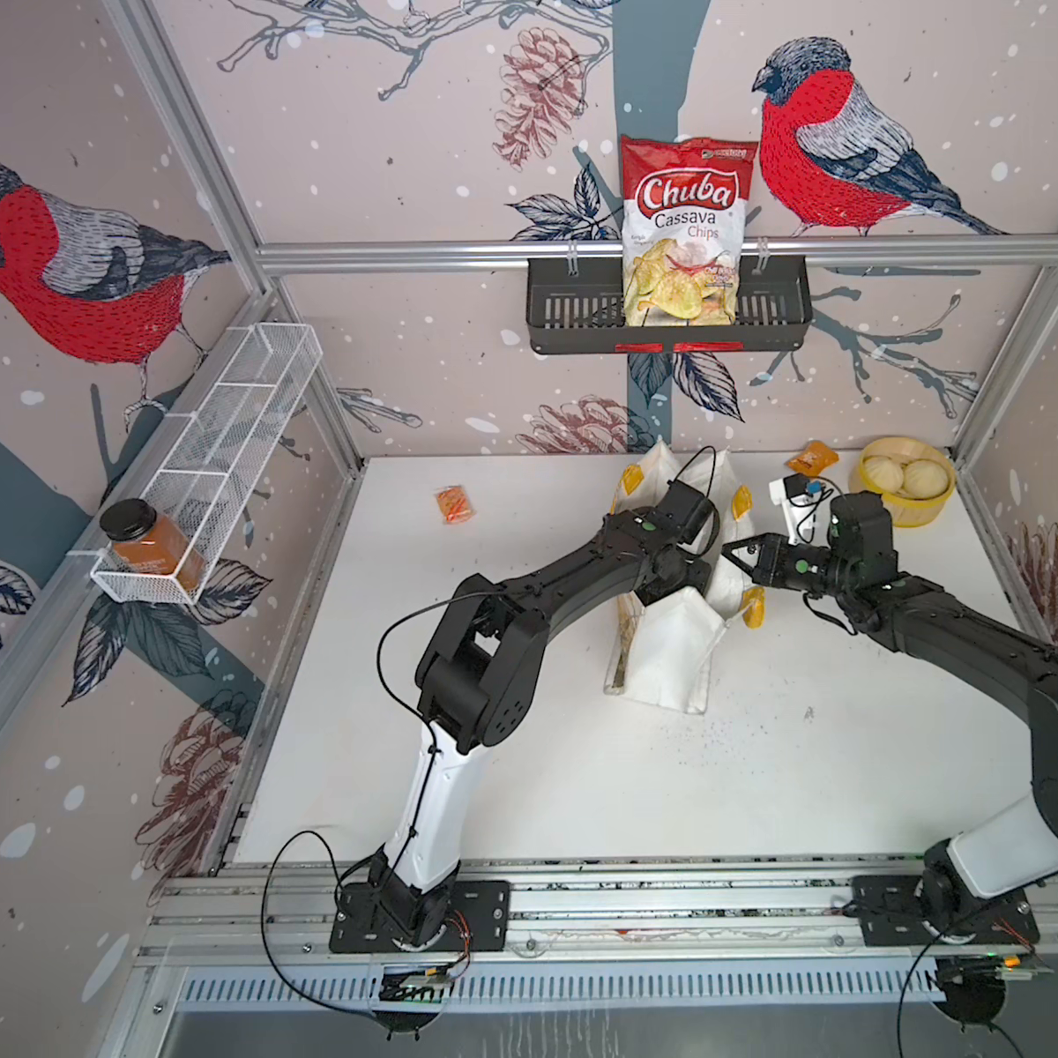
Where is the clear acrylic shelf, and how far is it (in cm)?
(253, 376), 91.0 cm
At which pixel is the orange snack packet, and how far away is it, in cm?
(454, 505), 113.7 cm
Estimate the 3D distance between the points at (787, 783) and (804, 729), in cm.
8.0
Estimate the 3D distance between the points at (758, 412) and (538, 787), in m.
0.77
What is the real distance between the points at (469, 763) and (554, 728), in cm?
34.6
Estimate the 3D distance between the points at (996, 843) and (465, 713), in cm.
49.6
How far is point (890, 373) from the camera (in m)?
1.18
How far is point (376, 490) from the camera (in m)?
1.20
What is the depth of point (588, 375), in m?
1.16
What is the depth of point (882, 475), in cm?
111.1
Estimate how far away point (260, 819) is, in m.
0.83
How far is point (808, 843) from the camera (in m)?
0.81
